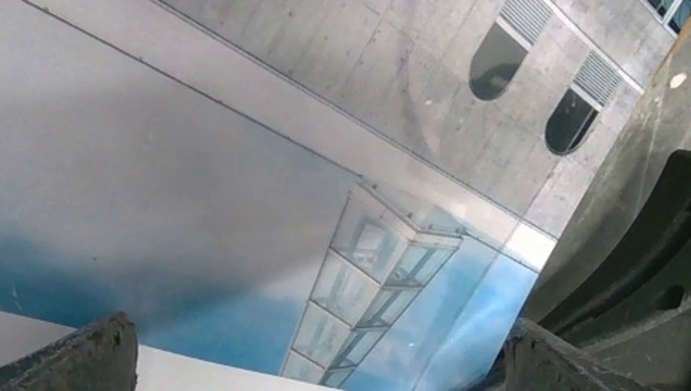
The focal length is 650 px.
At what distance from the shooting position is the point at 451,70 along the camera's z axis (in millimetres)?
172

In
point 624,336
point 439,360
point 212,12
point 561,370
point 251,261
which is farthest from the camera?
point 439,360

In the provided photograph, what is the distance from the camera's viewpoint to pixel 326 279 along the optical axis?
177 millimetres

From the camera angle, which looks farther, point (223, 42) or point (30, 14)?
point (223, 42)

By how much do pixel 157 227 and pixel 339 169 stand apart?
0.048m

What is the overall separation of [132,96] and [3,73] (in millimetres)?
24

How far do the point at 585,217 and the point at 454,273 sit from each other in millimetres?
64

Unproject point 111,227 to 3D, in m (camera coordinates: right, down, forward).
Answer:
(-0.052, 0.007, 0.142)

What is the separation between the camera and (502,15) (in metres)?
0.174

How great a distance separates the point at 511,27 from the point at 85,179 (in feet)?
0.378

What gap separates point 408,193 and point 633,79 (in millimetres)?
89

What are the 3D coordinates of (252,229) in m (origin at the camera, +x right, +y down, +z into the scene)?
(-0.023, 0.009, 0.160)

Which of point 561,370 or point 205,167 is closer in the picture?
point 561,370

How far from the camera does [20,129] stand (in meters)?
0.125

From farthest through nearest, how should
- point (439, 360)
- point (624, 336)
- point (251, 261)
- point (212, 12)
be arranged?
point (439, 360), point (624, 336), point (251, 261), point (212, 12)

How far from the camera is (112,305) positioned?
0.149 m

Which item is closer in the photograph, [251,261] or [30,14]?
[30,14]

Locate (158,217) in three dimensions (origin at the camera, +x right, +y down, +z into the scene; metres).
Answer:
(-0.042, 0.005, 0.146)

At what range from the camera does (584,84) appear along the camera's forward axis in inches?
7.87

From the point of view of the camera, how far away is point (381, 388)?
0.670 feet

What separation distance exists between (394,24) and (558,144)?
7.5 cm

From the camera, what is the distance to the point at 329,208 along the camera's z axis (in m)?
0.169

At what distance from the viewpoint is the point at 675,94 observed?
0.232 metres
